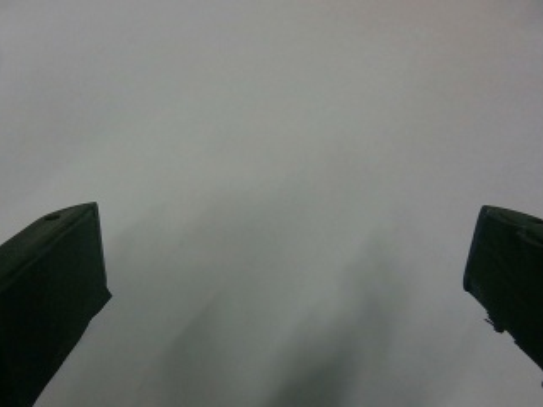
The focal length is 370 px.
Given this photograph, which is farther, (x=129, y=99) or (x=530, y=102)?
(x=530, y=102)

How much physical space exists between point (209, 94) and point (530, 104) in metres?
0.174

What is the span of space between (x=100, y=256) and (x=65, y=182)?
0.086 m

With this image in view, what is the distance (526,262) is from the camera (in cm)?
7.6

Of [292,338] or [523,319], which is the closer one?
[523,319]

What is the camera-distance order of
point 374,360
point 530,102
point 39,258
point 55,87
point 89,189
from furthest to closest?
point 530,102 → point 55,87 → point 89,189 → point 374,360 → point 39,258

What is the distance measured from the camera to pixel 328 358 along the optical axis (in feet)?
0.420

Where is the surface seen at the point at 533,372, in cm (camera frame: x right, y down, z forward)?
(9.2, 5.9, 13.4)

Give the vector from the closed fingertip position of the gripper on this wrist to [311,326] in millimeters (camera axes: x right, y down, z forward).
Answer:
(11, 37, 19)

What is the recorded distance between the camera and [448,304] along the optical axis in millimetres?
143

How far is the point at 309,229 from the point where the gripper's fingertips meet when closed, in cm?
4.2

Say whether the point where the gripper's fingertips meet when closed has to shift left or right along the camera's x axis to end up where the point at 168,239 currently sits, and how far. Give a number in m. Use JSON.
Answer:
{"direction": "left", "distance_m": 0.044}

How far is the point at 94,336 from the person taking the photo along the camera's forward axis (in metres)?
0.122

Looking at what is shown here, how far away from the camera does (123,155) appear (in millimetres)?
163

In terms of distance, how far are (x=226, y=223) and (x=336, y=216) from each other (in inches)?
1.84

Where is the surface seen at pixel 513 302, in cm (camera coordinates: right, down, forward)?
(5.0, 2.1, 7.9)

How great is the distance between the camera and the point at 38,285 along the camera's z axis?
64 millimetres

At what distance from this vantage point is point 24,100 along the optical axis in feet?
0.574

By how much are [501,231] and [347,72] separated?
15.0 cm

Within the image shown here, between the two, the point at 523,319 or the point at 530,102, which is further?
the point at 530,102

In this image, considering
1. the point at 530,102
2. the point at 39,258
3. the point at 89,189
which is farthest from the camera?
the point at 530,102

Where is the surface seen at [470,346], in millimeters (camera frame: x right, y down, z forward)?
(71, 52, 136)

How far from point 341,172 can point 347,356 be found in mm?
80

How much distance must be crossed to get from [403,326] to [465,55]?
17.6 centimetres

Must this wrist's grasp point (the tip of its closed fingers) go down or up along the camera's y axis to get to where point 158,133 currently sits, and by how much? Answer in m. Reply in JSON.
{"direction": "up", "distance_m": 0.041}

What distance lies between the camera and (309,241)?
0.151 metres

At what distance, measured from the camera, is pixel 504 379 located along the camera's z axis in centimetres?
13.1
